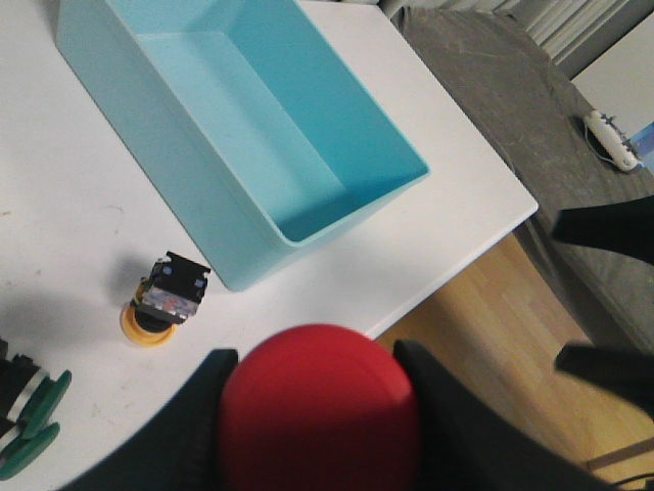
Question: In this image, which is closer: pixel (1, 270) or pixel (527, 442)?
Answer: pixel (527, 442)

Question: I want to know how far pixel (465, 99) is from the camera.
Answer: 0.949 meters

Question: What's the camera's distance to pixel (507, 110)?
Answer: 1.035 meters

Question: Say whether pixel (340, 36) is located less than 2 meters from the camera that shot this. (yes/no)
Answer: yes

Question: From the camera, how far is pixel (561, 157)?
Answer: 1.070 meters

Question: From the camera, how far is pixel (54, 267)?
Answer: 0.362 meters

